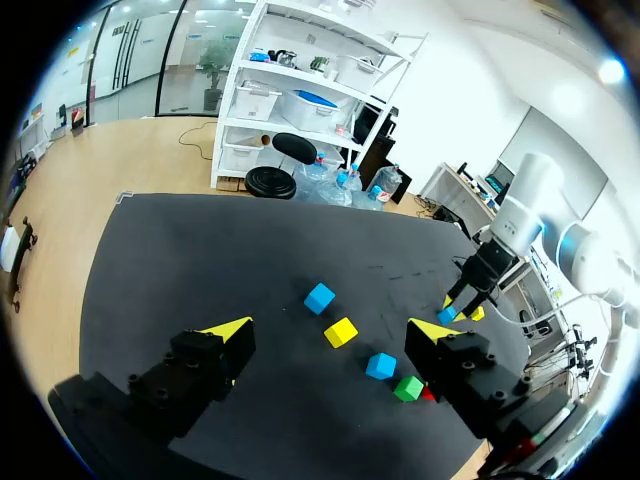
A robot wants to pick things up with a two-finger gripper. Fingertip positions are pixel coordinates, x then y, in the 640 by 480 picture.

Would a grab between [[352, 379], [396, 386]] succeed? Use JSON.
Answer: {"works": false, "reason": "slips"}

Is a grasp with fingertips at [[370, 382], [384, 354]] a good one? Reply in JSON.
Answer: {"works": true}

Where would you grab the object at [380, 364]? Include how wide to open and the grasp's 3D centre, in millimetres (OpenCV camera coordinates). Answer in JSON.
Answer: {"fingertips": [[376, 387], [380, 351]], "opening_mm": 61, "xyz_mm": [73, 185, 267]}

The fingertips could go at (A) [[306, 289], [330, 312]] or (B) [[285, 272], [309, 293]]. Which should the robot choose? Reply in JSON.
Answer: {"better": "A", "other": "finger_hits_object"}

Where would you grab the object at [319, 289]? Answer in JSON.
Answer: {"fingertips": [[304, 291], [329, 313]]}

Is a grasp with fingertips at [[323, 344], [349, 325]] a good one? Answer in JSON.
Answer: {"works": true}

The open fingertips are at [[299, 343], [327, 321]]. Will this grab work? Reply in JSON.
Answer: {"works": false, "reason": "slips"}

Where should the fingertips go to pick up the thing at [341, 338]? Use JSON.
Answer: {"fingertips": [[324, 315], [350, 355]]}

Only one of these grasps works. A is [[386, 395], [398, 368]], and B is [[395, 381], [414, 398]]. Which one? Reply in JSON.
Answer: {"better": "B", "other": "slips"}

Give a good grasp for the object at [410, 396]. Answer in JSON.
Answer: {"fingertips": [[403, 369], [405, 410]]}

